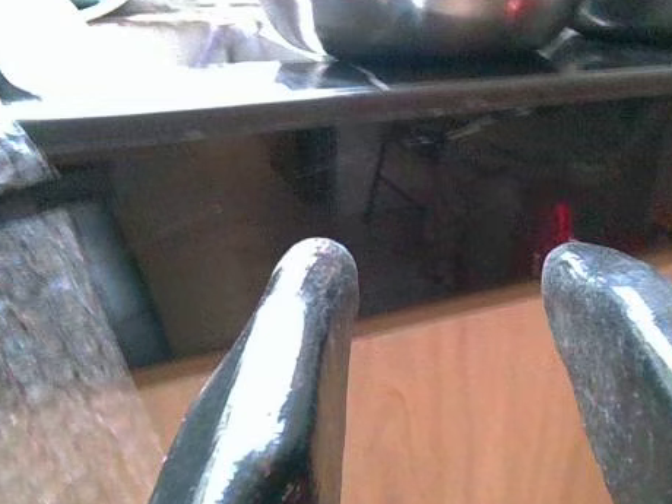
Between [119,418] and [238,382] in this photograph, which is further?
[119,418]

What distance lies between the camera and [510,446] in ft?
1.364

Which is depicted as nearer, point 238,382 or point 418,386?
point 238,382

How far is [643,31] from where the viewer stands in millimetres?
343

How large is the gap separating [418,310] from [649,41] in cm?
22.6

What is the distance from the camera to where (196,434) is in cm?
6.1

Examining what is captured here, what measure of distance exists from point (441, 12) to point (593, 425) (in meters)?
0.225

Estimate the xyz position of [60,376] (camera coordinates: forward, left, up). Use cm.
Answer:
(22.1, 9.9, -4.5)

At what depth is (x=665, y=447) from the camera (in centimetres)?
5.9

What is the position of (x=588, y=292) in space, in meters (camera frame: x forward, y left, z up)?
(0.077, -0.034, -0.006)

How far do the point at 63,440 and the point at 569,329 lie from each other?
20.8cm

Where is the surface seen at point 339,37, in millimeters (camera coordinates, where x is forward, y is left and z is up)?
(281, -2, 105)

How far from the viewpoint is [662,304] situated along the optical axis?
0.067 metres

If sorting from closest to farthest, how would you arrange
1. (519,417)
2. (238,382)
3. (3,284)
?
(238,382), (3,284), (519,417)

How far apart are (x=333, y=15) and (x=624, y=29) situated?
202 mm

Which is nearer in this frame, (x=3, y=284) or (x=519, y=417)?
(x=3, y=284)

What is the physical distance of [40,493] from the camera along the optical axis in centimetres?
23.4

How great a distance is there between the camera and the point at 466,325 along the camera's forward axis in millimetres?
350

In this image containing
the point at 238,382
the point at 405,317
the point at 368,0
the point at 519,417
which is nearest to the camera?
the point at 238,382

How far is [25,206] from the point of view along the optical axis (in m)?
0.198

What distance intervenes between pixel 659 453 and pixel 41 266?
0.198 metres

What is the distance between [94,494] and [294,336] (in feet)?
0.712

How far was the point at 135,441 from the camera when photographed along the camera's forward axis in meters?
0.248
